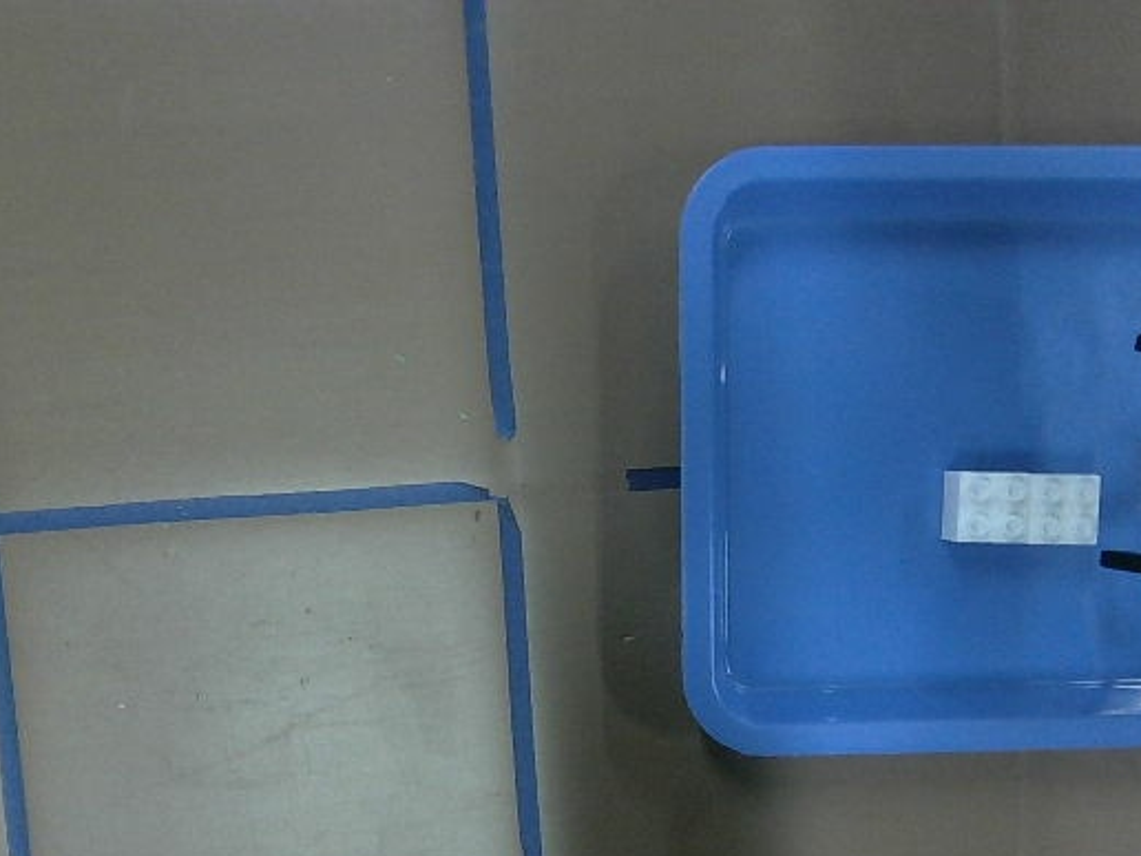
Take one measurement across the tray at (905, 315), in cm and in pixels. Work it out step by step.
Actual size ≈ 26.4 cm
Edges: (976, 149), (976, 748)
Size in pixels = 748 - 149 = 599 px
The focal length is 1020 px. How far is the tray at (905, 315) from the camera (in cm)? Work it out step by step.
Distance = focal length × actual size / size in pixels = 1020 × 26.4 / 599 = 45.0 cm
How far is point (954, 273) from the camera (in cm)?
47.5
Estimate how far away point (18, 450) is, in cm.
47.2
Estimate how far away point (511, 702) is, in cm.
48.7
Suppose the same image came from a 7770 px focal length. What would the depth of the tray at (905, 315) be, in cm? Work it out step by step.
Distance = focal length × actual size / size in pixels = 7770 × 26.4 / 599 = 342.5 cm
